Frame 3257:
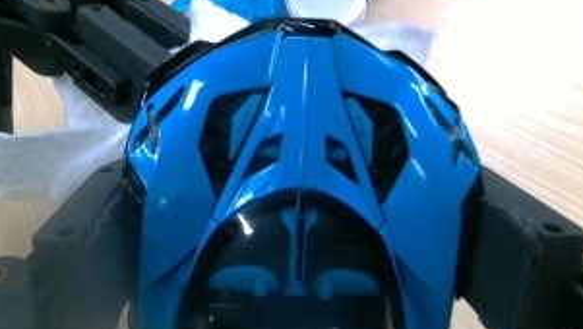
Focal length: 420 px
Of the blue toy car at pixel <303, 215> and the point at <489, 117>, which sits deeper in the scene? the point at <489, 117>
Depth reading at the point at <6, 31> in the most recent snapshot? 97 mm
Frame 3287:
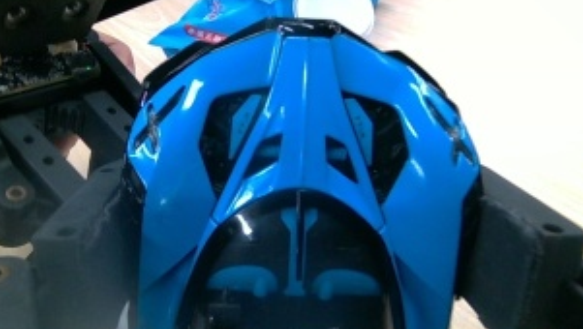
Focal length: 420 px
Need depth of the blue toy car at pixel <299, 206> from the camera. 69 mm
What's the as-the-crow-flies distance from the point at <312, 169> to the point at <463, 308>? 165 mm
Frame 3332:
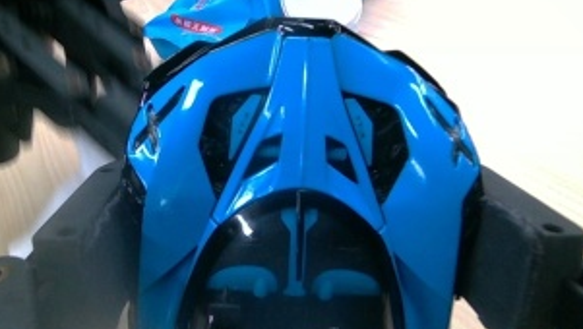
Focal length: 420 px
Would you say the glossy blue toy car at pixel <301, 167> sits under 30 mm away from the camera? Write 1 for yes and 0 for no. 0
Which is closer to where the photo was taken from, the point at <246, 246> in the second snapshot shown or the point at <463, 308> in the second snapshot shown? the point at <246, 246> in the second snapshot shown
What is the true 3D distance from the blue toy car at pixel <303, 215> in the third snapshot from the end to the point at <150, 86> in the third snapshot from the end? 35 mm
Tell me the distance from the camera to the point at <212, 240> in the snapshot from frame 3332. 70 mm
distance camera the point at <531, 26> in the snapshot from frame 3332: 360 mm
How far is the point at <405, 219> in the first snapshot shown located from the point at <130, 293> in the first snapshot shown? 51 mm
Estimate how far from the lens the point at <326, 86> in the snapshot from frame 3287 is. 70 mm
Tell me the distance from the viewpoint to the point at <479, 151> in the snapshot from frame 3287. 274 mm
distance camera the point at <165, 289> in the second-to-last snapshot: 72 mm
